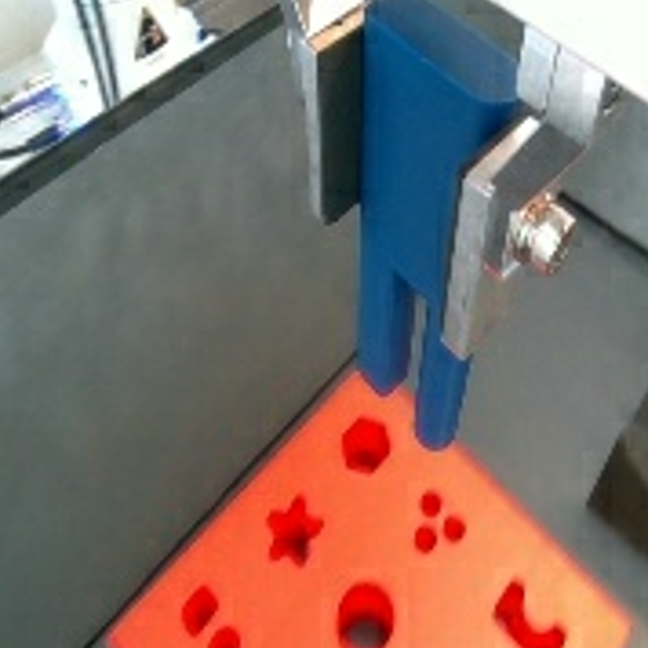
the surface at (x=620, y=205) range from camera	56.0cm
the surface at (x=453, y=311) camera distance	13.0cm
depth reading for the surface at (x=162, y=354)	42.4cm
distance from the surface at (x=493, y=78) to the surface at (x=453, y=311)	3.8cm
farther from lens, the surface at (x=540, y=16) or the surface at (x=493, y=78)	The surface at (x=493, y=78)
